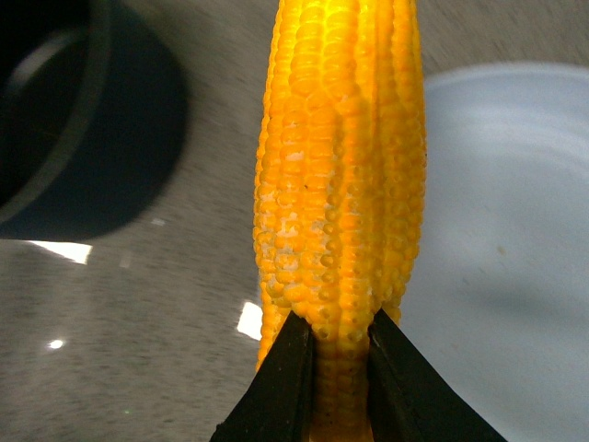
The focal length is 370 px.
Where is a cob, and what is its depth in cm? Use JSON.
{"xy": [340, 168], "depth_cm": 8.5}
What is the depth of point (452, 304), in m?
0.184
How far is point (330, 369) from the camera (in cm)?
8.3
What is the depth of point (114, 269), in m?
0.244
